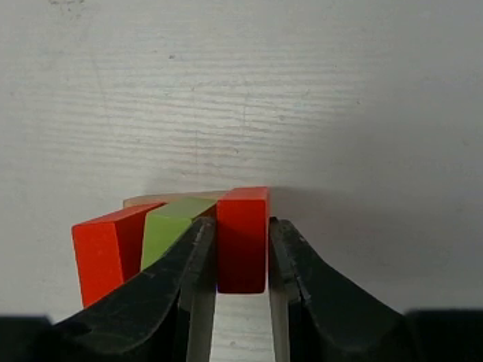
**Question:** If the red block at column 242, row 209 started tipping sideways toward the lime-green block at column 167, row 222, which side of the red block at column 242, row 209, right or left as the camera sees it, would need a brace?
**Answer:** left

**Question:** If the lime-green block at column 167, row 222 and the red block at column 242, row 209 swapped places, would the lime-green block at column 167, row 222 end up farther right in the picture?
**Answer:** yes

